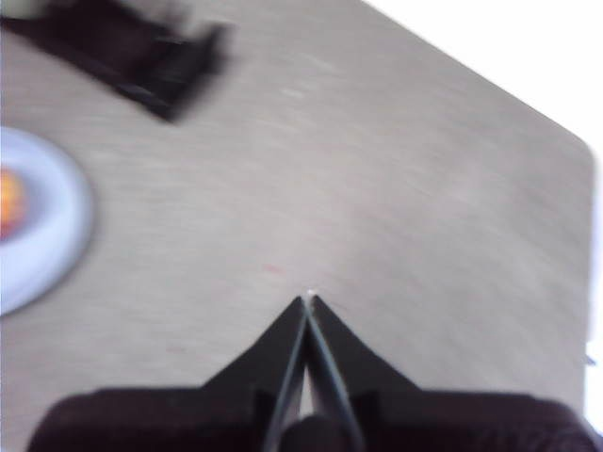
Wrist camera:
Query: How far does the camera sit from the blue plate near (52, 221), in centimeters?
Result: approx. 42.6 centimeters
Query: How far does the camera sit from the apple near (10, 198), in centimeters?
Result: approx. 37.8 centimeters
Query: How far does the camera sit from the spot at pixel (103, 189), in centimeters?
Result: approx. 45.8 centimeters
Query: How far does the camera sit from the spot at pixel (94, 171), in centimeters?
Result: approx. 46.2 centimeters
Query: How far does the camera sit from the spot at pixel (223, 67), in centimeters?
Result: approx. 58.3 centimeters
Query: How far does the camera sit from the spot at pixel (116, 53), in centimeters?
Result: approx. 51.8 centimeters
